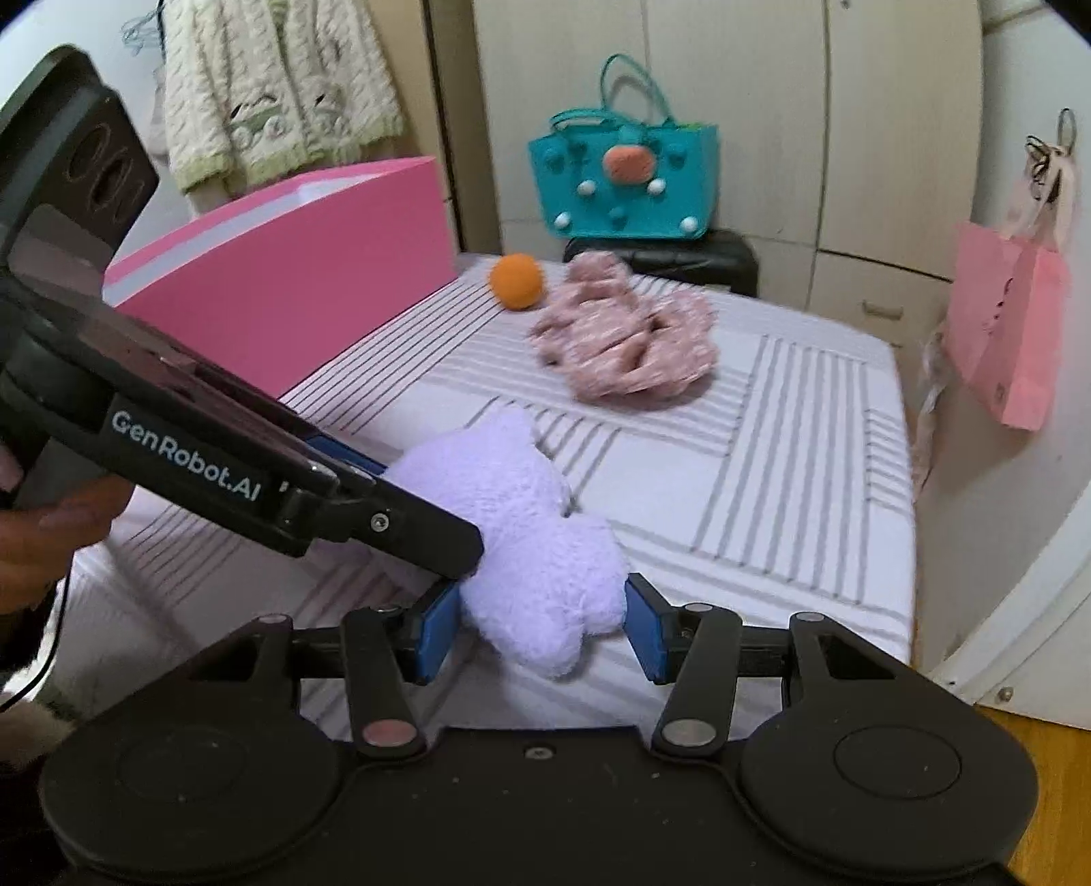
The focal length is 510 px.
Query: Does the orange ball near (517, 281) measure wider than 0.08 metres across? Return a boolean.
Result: false
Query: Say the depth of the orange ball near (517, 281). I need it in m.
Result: about 0.337 metres
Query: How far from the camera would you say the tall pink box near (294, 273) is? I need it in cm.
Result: about 27.4 centimetres
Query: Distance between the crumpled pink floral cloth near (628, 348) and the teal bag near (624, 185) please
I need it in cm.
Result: about 68.0 centimetres
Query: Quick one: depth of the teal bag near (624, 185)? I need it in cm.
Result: about 75.6 centimetres
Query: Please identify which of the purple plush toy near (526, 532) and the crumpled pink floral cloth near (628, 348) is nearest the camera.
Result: the purple plush toy
